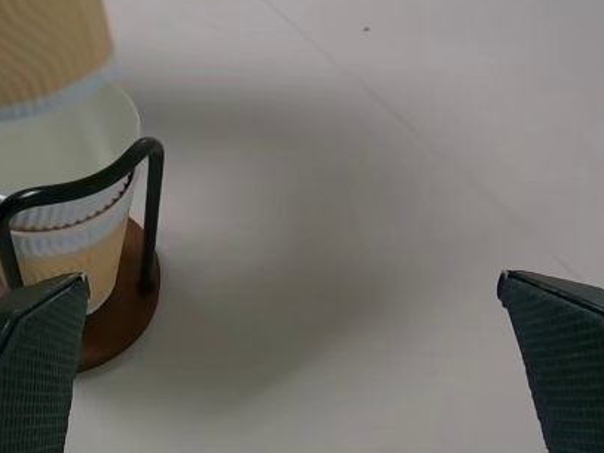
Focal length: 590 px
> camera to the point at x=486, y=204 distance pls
Estimated at 40.6 centimetres.
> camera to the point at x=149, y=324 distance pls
Estimated at 28.9 centimetres.
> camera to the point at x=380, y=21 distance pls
Estimated at 51.4 centimetres.
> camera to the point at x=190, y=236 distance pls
Estimated at 32.5 centimetres.
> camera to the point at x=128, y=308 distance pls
Estimated at 28.5 centimetres.
